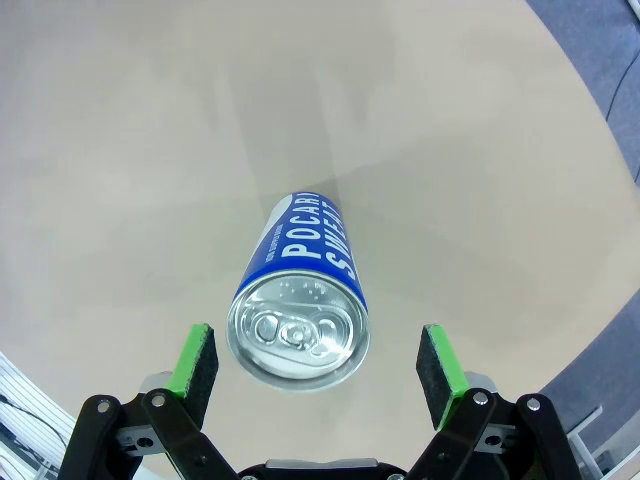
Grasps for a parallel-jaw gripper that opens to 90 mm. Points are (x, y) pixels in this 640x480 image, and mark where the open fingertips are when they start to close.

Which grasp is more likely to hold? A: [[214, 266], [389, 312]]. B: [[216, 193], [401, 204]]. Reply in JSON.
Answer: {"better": "A", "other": "misses"}

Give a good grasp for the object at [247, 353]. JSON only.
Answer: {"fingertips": [[215, 290], [386, 303]]}

